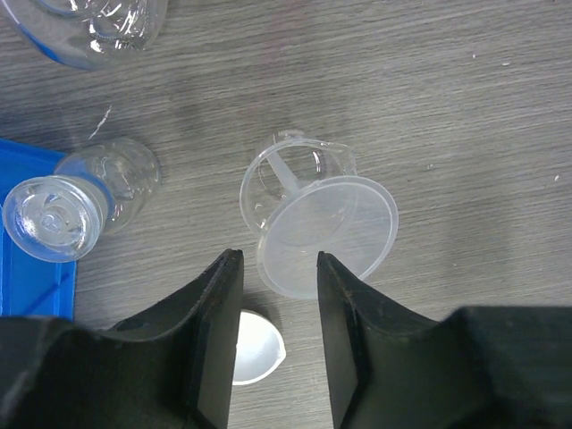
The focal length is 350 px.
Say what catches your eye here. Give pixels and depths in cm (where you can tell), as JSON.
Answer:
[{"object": "small clear flask", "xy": [85, 192]}, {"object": "small clear beaker", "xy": [286, 174]}, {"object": "translucent funnel", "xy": [326, 237], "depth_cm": 14.9}, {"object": "blue tray", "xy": [27, 268], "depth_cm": 18.4}]

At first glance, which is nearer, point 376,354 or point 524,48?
point 376,354

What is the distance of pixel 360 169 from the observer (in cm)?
23.6

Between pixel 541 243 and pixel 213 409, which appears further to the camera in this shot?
pixel 541 243

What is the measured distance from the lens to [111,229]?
0.175 metres

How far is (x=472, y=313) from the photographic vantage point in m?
0.035

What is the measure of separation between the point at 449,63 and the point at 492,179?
0.086 meters

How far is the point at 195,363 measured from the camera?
0.066 m

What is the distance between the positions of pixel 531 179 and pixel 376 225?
0.545 ft

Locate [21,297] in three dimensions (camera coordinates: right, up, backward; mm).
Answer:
(-141, -43, -184)

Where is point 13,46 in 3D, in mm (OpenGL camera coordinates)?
(-158, 99, -201)

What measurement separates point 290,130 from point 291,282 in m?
0.110

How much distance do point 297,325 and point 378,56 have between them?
200 millimetres

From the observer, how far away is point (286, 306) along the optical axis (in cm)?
27.0

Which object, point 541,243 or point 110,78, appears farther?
point 541,243

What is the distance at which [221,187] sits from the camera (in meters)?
0.236

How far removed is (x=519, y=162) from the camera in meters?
0.240

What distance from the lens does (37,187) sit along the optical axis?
14.0cm
